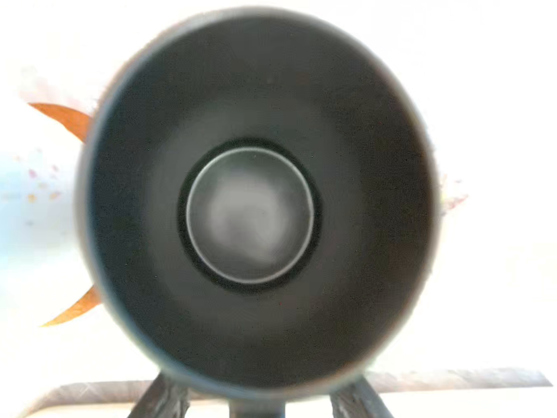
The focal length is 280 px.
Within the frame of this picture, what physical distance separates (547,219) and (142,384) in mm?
263

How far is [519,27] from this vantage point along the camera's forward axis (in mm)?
197

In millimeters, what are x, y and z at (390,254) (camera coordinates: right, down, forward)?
(31, 12, 79)

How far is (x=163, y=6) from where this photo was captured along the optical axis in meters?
0.164

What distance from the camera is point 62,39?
15.4cm

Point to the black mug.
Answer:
[251,206]

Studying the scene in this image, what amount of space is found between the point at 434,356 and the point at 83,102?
25.0cm

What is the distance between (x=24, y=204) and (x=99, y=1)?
0.154 metres

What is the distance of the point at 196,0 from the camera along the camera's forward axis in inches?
6.57

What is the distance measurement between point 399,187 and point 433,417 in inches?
6.16

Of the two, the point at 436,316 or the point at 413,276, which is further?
the point at 436,316

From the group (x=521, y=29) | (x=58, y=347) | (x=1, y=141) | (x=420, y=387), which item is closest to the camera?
(x=1, y=141)

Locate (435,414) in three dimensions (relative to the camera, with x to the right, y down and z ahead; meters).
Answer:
(0.090, 0.111, 0.166)

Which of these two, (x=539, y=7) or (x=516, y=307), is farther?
(x=539, y=7)

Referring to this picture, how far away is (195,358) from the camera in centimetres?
6.4

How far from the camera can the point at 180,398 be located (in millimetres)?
80

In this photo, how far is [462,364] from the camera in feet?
0.569

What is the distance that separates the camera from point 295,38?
68 mm
